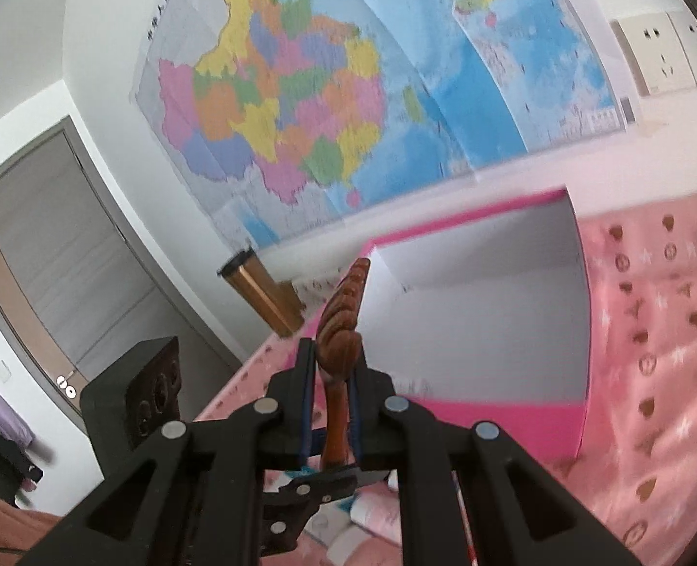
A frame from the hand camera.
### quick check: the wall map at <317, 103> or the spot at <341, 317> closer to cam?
spot at <341, 317>

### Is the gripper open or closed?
The gripper is closed on an item.

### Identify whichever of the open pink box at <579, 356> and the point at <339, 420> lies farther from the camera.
open pink box at <579, 356>

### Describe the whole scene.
A black gripper holds a brown object with a ridged, twisted-looking top in front of a pink box with a white interior. Various small items lie below on a pink patterned cloth. A colorful map hangs on the white wall behind, with a grey door off to the left.

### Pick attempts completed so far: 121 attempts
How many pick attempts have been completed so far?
121 attempts

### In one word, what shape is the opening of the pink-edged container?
Rectangular

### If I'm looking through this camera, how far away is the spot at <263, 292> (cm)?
56.0

